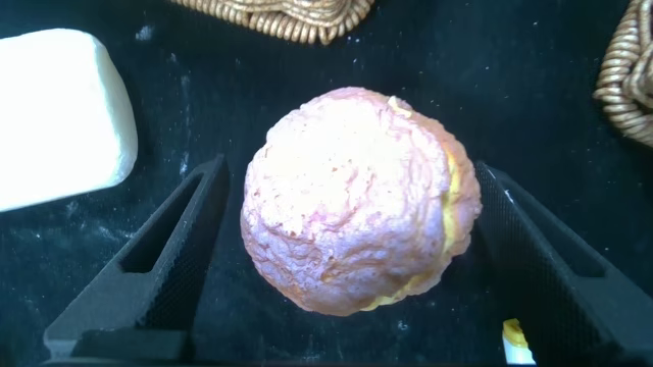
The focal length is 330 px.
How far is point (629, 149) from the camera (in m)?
0.129
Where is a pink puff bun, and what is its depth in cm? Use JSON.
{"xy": [351, 199], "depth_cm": 8.1}
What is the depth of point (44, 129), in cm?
11.9
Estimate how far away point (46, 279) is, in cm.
14.8
